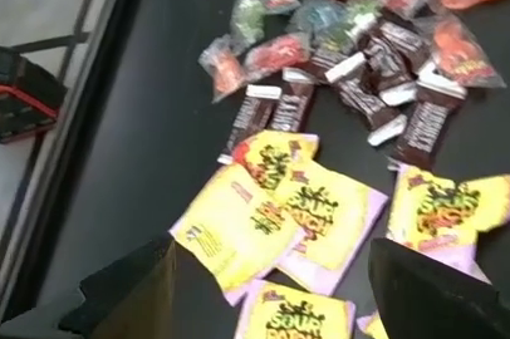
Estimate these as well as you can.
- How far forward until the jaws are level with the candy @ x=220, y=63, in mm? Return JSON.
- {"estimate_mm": 295}
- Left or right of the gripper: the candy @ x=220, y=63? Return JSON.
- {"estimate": "left"}
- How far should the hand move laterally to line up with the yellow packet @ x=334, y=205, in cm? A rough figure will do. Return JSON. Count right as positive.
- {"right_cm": 6}
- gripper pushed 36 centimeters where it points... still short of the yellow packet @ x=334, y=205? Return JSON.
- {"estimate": false}
